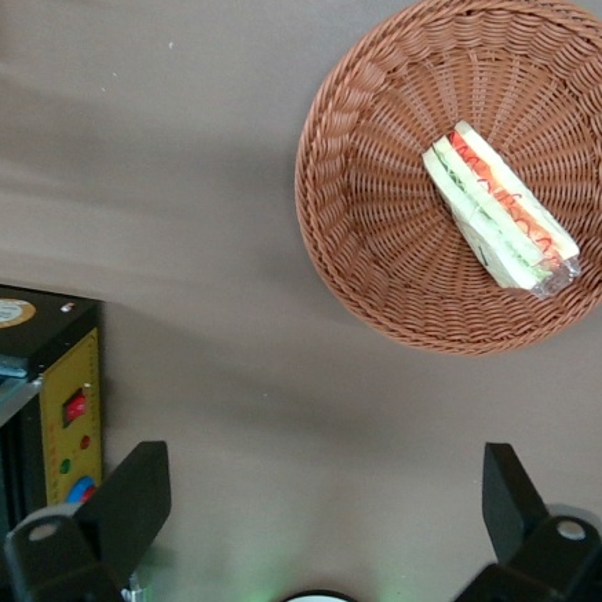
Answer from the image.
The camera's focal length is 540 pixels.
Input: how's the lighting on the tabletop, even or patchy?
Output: It's patchy, with soft shadows across the grey surface and a faint green glow near the bottom edge.
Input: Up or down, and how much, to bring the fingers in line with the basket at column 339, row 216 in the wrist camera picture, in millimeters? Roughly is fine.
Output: up by 54 millimeters
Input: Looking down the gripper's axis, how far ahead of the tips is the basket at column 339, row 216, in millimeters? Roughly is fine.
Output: 318 millimeters
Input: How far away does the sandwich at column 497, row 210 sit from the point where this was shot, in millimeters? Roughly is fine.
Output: 397 millimeters
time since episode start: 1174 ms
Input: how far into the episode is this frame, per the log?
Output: 1174 ms
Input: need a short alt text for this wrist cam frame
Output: Gripper above a table with a wrapped sandwich in a wicker basket
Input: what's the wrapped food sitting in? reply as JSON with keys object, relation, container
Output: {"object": "sandwich", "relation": "in", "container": "wicker basket"}
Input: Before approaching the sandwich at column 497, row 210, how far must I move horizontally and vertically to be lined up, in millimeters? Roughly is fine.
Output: right by 108 millimeters and up by 63 millimeters
